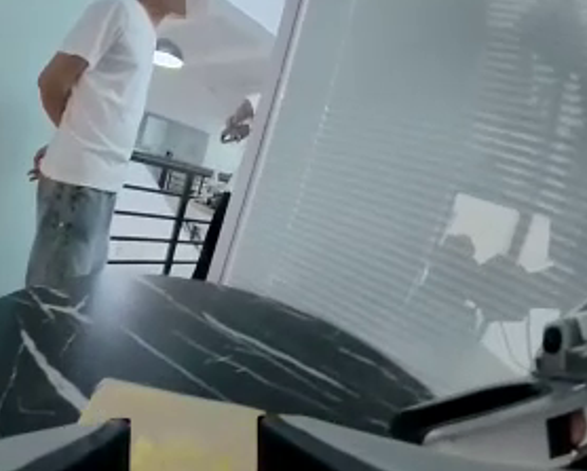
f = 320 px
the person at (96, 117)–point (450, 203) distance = 95.3 cm
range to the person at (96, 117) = 80.6 cm
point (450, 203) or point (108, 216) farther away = point (108, 216)
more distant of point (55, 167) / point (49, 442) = point (55, 167)
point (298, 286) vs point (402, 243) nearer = point (402, 243)
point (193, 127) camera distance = 361.1 cm
